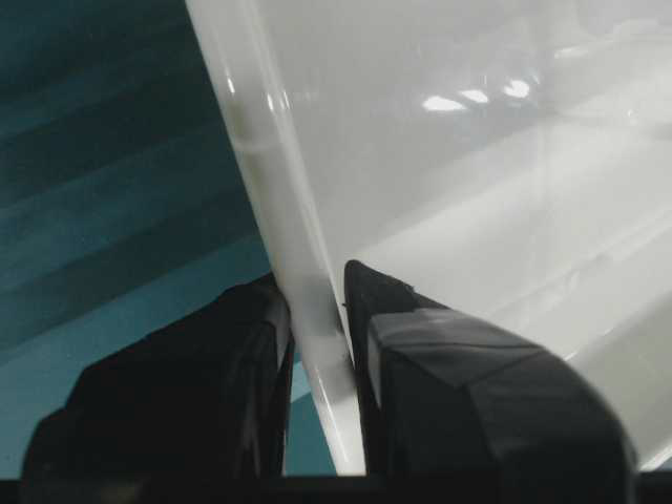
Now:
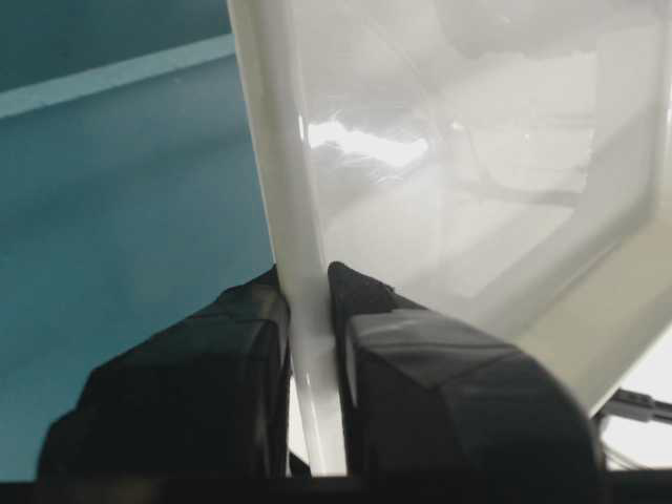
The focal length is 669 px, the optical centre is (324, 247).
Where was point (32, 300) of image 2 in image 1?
out of view
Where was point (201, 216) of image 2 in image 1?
out of view
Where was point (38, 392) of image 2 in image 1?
out of view
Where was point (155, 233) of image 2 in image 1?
out of view
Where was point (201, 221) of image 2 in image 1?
out of view
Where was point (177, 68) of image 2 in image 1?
out of view
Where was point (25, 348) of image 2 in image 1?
out of view
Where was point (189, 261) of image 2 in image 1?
out of view
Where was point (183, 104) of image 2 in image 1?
out of view
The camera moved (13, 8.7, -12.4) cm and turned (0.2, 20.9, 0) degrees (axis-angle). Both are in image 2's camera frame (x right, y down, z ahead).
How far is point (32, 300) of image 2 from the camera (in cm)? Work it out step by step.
In image 1: out of view, so can't triangulate
Depth ≈ 33.3 cm
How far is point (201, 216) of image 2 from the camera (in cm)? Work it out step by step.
In image 1: out of view, so can't triangulate
Depth ≈ 38.3 cm
